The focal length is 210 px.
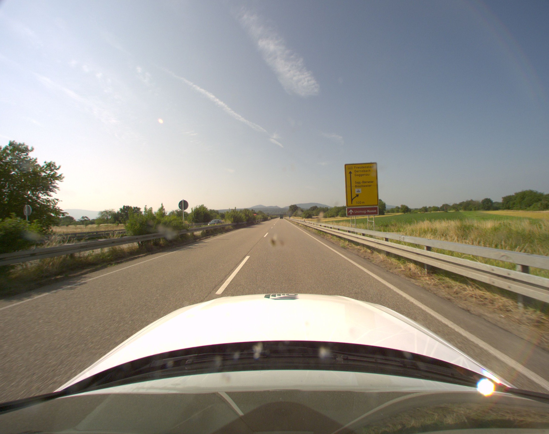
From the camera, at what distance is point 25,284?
530 cm

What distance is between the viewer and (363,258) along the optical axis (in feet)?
24.0

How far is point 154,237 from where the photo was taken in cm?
1103

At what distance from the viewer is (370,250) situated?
28.2 feet

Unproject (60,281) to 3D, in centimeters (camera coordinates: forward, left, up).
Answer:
(563, 597, -177)

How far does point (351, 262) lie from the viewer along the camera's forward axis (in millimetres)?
6806

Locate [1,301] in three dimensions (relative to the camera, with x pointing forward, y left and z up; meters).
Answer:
(3.92, 5.29, -1.62)

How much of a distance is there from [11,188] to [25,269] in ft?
79.8

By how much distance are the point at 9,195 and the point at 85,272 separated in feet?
73.7

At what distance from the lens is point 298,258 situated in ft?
25.2

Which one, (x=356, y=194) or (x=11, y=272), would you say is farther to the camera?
(x=356, y=194)

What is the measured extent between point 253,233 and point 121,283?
14.4 meters

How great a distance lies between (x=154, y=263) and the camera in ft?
23.1

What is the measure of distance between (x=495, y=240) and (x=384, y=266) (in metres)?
9.21

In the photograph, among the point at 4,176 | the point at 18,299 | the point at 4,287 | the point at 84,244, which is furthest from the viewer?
the point at 4,176

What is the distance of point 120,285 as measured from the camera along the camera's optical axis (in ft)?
15.7

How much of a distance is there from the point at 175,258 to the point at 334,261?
605cm

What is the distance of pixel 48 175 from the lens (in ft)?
73.4

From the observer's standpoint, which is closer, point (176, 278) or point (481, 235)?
point (176, 278)

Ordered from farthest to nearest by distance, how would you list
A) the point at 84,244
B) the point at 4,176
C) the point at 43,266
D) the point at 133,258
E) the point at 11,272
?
the point at 4,176
the point at 133,258
the point at 84,244
the point at 43,266
the point at 11,272

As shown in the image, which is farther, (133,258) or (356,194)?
(356,194)

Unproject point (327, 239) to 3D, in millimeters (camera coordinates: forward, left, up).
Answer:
(14376, -3459, -1674)

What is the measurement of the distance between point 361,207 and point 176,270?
1317cm
